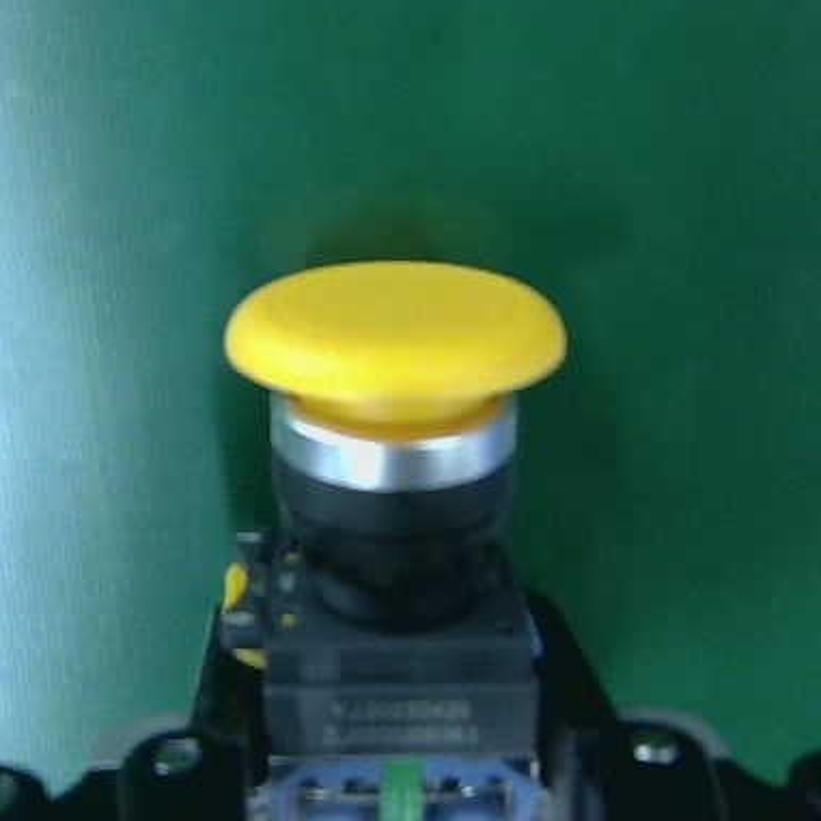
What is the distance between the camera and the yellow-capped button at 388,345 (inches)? 4.5 in.
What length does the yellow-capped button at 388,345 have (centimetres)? 4.1 cm.
